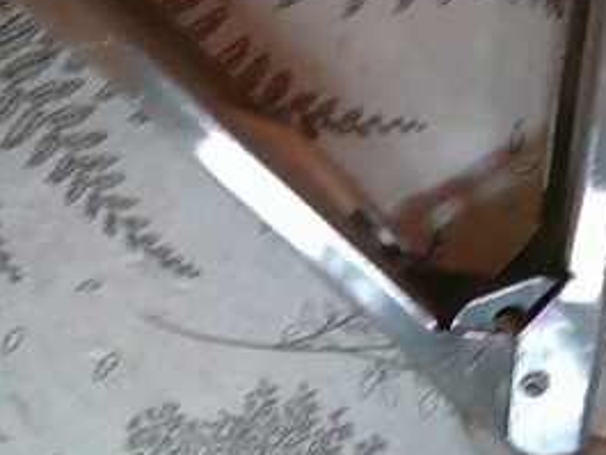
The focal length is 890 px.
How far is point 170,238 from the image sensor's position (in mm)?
142

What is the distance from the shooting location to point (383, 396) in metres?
0.16

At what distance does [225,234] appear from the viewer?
143mm

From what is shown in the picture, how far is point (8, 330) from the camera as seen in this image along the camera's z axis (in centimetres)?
14.5

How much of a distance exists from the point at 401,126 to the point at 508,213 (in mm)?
24

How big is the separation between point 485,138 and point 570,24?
0.02 meters

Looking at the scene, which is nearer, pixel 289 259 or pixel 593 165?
pixel 593 165

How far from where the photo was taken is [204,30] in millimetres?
131

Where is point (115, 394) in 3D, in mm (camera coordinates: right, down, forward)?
(-31, 28, 151)

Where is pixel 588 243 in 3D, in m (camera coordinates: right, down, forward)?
(0.042, 0.002, 0.129)

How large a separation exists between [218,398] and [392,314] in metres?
0.04

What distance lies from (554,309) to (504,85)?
3.6 centimetres

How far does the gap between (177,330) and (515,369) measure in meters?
0.06

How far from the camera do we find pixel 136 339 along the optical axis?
148mm

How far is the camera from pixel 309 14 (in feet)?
0.43

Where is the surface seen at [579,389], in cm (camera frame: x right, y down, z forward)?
(4.3, 2.5, 13.7)

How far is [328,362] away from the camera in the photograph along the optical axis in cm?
15.3

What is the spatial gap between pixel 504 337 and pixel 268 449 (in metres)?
0.05

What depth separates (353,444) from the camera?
0.16 m
